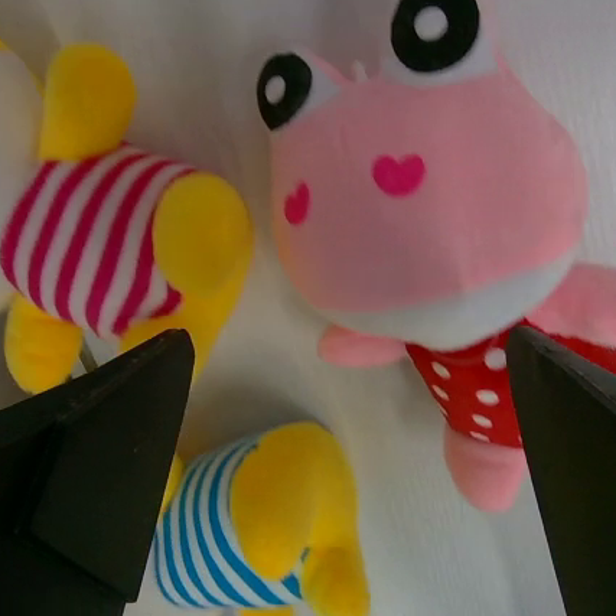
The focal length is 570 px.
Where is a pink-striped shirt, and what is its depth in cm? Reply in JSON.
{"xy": [78, 240], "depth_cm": 19.6}
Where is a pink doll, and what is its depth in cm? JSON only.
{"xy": [430, 186], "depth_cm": 16.2}
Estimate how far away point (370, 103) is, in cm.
17.7
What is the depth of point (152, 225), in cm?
19.8
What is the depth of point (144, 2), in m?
0.23
